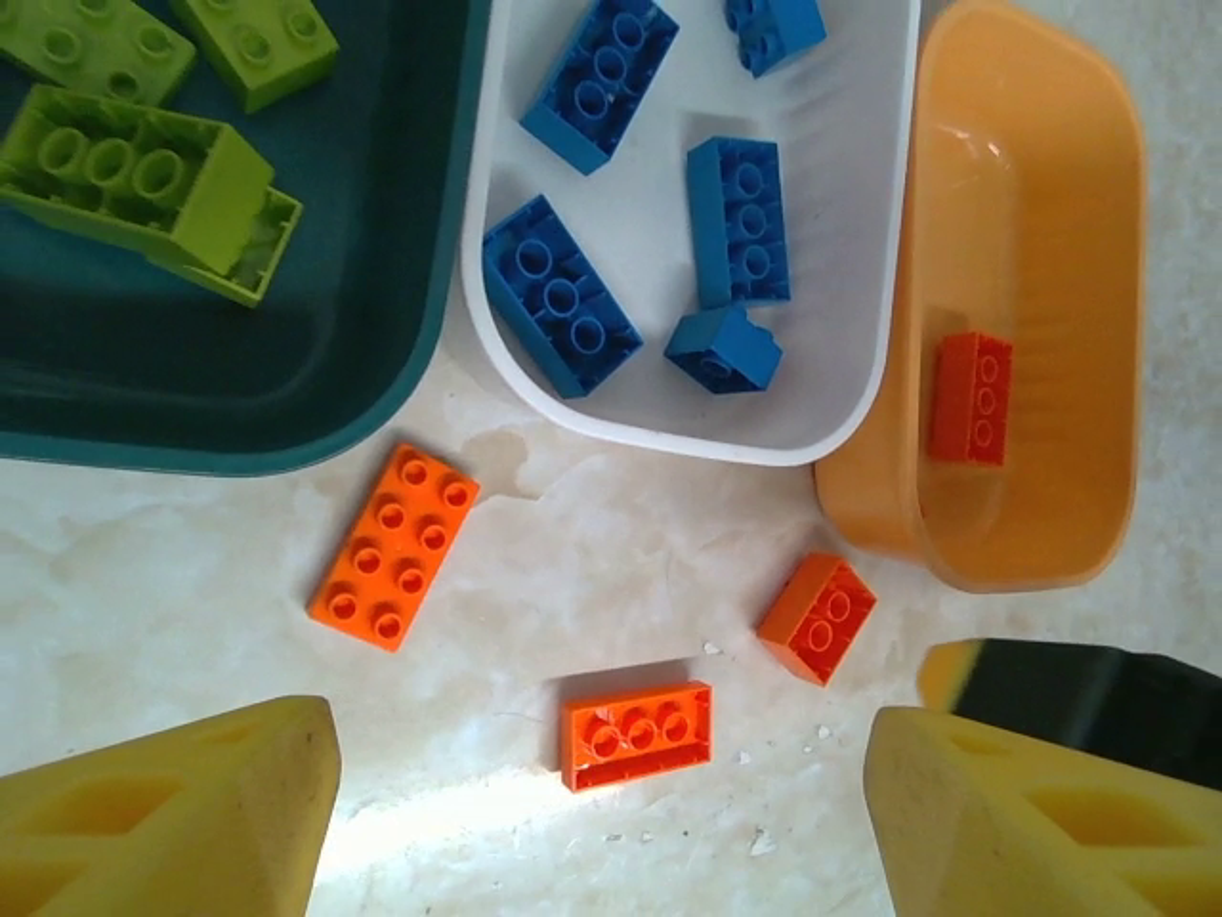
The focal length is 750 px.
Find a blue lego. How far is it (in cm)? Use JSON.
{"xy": [592, 94], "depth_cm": 26.7}
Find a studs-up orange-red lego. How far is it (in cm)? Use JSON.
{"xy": [396, 545], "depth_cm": 24.9}
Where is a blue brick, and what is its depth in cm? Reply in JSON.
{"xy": [736, 205], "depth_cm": 29.6}
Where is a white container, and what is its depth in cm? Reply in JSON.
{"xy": [837, 106], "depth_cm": 30.4}
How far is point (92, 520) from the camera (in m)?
0.22
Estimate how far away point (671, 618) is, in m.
0.31
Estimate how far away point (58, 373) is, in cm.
21.0
